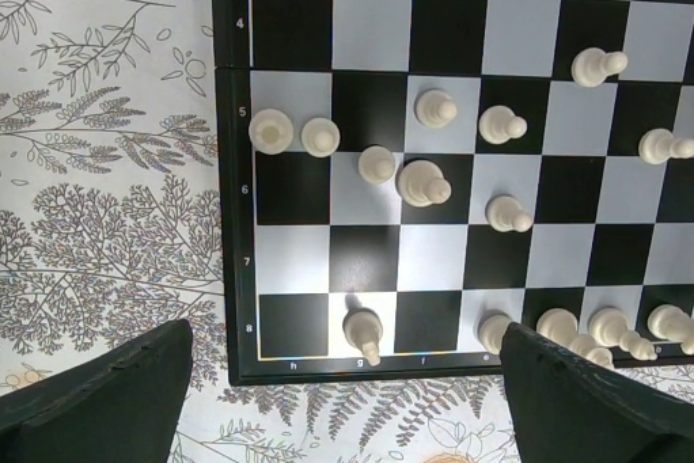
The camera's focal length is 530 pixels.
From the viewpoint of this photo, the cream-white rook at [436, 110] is 8 inches away.
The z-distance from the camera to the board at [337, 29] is 8 inches.
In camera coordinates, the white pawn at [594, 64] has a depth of 9 inches.
